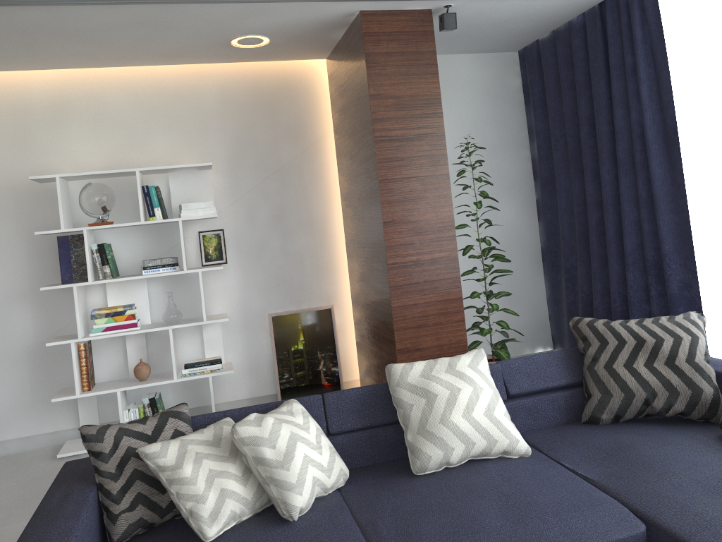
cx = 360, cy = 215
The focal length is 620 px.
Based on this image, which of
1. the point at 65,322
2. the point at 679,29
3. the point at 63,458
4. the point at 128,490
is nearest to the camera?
the point at 128,490

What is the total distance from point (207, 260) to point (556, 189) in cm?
266

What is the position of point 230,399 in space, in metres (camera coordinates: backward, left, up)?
(-4.56, 0.95, -1.34)

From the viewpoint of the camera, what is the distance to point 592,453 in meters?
2.44

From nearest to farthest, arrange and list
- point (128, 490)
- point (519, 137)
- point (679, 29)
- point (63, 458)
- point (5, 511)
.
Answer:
point (128, 490) < point (5, 511) < point (679, 29) < point (63, 458) < point (519, 137)

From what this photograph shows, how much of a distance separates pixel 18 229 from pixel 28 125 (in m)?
0.71

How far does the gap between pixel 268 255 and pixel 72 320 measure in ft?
4.67

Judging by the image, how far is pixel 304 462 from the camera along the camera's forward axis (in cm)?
222

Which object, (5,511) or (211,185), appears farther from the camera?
(211,185)

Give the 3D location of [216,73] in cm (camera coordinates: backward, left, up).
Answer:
(-462, 107, 105)

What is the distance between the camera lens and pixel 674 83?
3610mm

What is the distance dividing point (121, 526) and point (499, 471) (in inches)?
53.0

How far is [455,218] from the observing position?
4.92 m

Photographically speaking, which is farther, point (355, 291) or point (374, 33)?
point (355, 291)

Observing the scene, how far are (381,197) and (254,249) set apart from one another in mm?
1369

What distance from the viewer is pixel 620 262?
4.15 m

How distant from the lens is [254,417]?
228 centimetres

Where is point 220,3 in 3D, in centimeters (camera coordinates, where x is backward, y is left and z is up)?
(-335, 76, 114)

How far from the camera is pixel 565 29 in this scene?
4464 millimetres

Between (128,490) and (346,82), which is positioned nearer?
(128,490)

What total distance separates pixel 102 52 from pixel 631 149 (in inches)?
135

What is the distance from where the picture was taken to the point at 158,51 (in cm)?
407

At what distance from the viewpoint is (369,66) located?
12.1 ft
